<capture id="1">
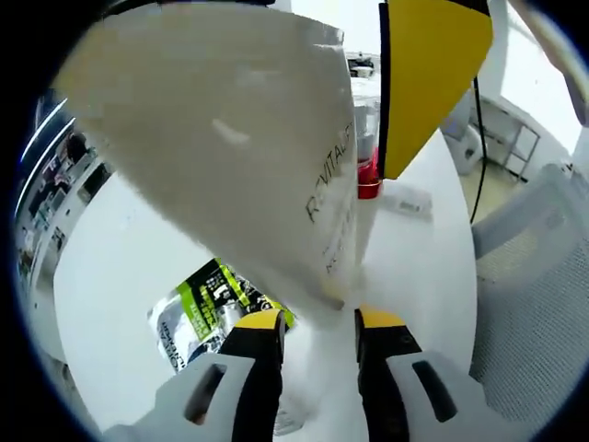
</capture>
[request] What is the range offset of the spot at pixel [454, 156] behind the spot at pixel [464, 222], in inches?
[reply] The spot at pixel [454, 156] sits 30.1 in further back.
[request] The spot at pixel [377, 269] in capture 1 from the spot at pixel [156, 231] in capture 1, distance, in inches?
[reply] It's about 13.2 in.
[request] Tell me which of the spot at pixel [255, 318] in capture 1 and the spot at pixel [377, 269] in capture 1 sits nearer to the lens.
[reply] Pretty sure it's the spot at pixel [255, 318] in capture 1.
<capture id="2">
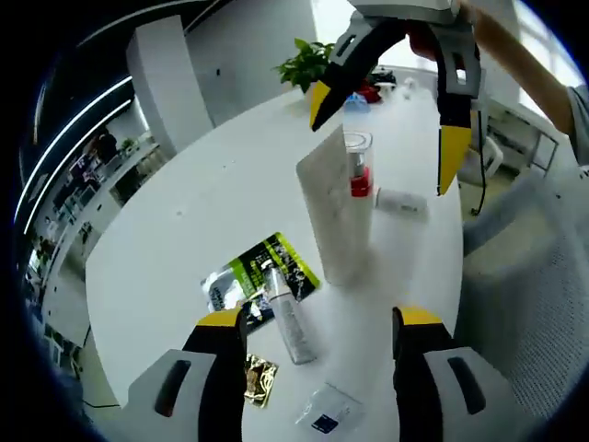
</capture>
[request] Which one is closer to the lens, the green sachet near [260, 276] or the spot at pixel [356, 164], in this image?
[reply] Should be the spot at pixel [356, 164].
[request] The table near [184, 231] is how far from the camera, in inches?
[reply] Maybe 14.4 in.
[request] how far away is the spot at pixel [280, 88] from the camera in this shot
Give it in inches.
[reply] I'd estimate 79.3 in.
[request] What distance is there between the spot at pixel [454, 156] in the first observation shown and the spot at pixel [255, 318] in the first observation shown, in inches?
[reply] Somewhere around 55.6 in.
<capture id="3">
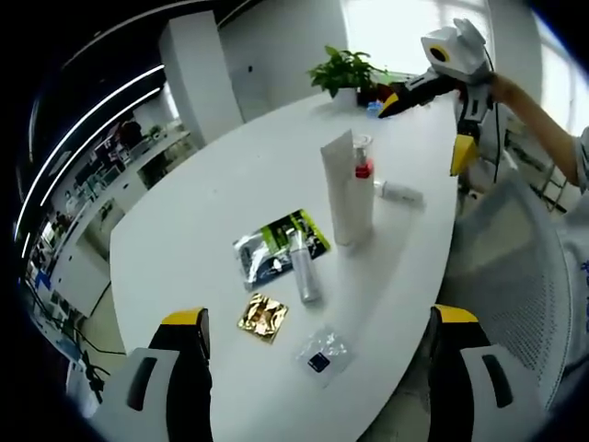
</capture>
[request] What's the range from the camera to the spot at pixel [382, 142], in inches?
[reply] 22.2 in from the camera.
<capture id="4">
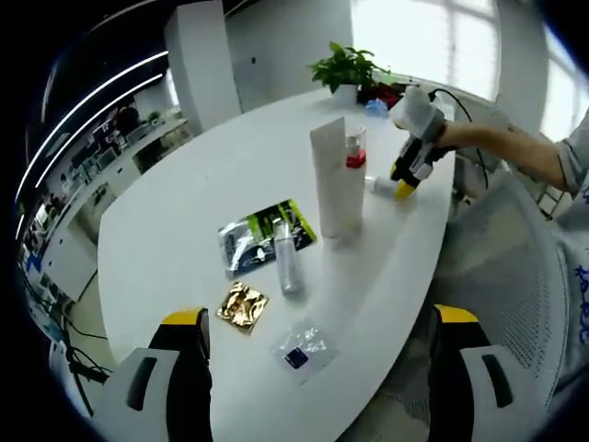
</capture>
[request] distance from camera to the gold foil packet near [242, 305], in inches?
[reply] It's about 9.8 in away.
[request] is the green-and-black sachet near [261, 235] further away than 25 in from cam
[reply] No
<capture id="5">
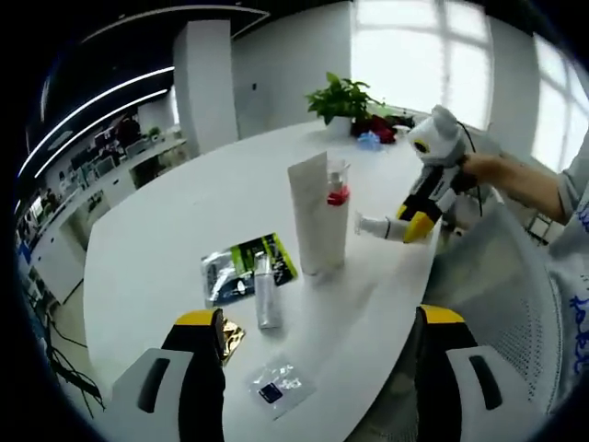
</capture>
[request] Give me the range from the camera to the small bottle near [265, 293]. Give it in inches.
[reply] The camera is 9.7 in from the small bottle near [265, 293].
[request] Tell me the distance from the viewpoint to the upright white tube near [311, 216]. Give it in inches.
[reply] It's roughly 8.1 in from the lens.
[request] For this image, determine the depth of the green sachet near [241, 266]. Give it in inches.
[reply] About 12.4 in from the camera.
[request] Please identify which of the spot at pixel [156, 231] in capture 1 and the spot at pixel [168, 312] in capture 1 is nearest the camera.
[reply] The spot at pixel [168, 312] in capture 1 is the nearer one.
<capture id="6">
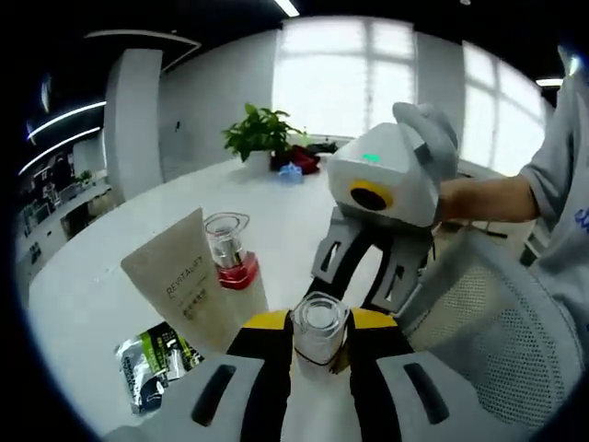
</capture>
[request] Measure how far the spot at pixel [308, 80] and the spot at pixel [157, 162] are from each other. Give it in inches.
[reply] approx 91.4 in
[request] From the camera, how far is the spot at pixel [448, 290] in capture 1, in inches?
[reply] 6.4 in or so.
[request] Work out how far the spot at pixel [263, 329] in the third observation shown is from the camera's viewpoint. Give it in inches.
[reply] It's 9.6 in away.
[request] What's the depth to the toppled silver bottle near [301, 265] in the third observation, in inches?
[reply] That's 10.8 in.
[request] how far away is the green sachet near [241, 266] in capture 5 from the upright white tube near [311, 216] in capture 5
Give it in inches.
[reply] About 7.2 in, straight-line.
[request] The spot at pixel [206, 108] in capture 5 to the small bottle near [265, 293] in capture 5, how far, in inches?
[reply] Approximately 107.7 in.
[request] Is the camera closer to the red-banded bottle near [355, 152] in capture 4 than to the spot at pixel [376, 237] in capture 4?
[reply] Yes
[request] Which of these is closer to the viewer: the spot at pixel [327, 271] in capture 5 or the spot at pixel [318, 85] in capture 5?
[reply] Should be the spot at pixel [327, 271] in capture 5.
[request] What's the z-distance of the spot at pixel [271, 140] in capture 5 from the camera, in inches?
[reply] Its depth is about 40.5 in.
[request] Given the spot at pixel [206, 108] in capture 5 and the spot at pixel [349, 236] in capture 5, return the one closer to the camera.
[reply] The nearer one is the spot at pixel [349, 236] in capture 5.
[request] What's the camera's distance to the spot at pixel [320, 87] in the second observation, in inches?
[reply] The camera is 5.7 in from the spot at pixel [320, 87] in the second observation.
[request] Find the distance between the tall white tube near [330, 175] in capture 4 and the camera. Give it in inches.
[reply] The camera is 7.8 in from the tall white tube near [330, 175] in capture 4.
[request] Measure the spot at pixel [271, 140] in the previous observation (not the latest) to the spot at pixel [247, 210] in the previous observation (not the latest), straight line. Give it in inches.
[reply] It comes to 29.2 in.
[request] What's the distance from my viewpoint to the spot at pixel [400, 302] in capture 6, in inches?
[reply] The spot at pixel [400, 302] in capture 6 sits about 4.8 in away.
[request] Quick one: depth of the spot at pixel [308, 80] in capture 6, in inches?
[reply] Looks like 70.1 in.
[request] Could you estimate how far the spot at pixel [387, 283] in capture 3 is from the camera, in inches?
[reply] It's 10.3 in away.
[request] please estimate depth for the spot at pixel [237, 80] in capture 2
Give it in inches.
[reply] It's 78.6 in away.
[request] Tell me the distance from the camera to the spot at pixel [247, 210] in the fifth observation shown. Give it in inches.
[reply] Approximately 17.8 in.
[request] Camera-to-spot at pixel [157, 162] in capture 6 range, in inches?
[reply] The camera is 79.2 in from the spot at pixel [157, 162] in capture 6.
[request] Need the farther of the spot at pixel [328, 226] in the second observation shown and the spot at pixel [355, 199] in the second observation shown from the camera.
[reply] The spot at pixel [355, 199] in the second observation shown is more distant.
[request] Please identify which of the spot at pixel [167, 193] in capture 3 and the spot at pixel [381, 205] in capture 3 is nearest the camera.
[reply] Pretty sure it's the spot at pixel [381, 205] in capture 3.
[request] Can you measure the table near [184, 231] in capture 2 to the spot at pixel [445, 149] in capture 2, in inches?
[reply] I'd say 18.1 in.
